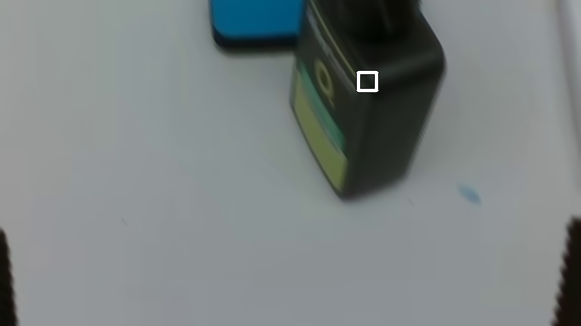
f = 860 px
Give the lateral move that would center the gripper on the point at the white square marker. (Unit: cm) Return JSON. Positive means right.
{"right_cm": 3.8}
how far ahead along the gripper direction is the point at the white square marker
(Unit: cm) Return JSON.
{"result_cm": 18.9}
